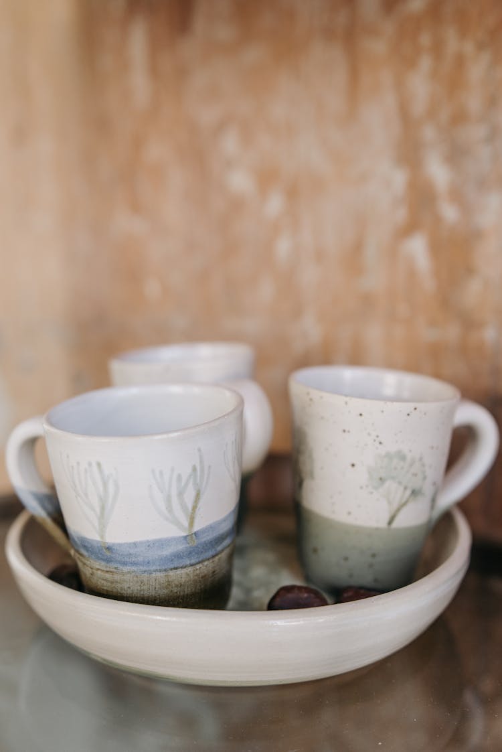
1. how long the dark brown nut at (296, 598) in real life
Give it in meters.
around 0.027 meters
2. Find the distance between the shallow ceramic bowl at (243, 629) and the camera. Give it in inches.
Depth: 15.4 inches.
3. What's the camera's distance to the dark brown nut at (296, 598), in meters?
The camera is 0.443 meters from the dark brown nut at (296, 598).
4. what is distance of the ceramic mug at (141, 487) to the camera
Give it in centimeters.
Approximately 40.2 centimeters.
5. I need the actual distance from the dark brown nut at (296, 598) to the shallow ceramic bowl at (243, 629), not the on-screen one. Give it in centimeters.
Around 5.8 centimeters.
